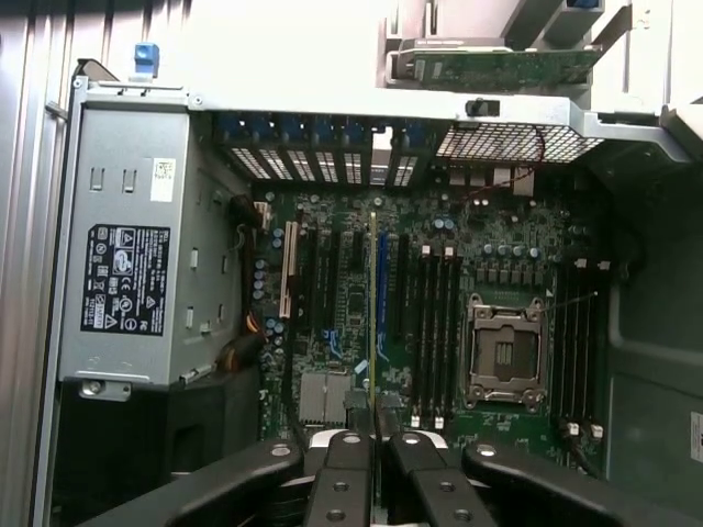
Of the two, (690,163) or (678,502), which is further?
(678,502)

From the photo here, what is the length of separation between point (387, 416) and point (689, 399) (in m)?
0.271

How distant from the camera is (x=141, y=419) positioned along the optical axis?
24.8 centimetres

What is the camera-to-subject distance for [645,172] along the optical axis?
29.8cm

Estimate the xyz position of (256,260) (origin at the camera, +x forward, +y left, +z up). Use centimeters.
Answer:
(39.6, 8.6, 0.7)

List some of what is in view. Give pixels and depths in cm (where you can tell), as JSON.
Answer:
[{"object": "ram", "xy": [374, 318]}, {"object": "green motherboard", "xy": [339, 286], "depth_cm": 39.5}, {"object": "processor socket", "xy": [505, 350], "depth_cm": 38.3}]

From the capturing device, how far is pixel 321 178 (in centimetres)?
37.7

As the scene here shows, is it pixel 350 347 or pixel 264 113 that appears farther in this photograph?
pixel 350 347

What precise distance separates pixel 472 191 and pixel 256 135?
18.1 cm

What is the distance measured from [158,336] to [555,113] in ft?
0.864

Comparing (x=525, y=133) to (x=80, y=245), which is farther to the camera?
(x=525, y=133)

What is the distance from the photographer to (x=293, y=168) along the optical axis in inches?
13.95

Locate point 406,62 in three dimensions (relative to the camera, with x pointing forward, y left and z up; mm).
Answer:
(360, -47, 173)

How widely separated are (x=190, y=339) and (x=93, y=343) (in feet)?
0.181

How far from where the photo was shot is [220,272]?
332 mm

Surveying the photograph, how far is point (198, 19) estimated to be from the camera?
430 millimetres

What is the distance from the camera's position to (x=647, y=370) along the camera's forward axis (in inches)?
13.03

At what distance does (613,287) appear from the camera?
1.253 ft
